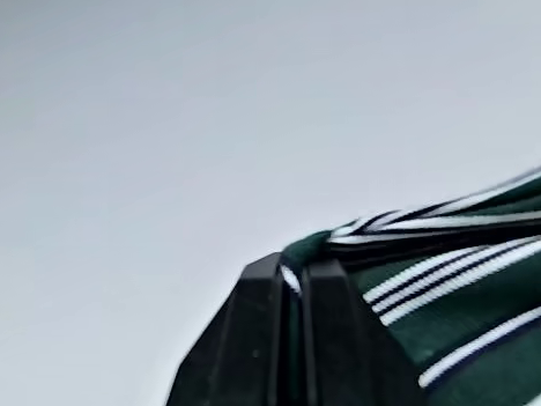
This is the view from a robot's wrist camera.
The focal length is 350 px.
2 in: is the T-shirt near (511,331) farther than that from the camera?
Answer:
yes
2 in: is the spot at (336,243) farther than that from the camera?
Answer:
yes
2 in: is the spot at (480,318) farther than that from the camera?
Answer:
yes
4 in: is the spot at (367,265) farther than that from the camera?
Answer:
no
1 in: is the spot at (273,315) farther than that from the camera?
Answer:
yes
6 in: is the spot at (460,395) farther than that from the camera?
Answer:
no
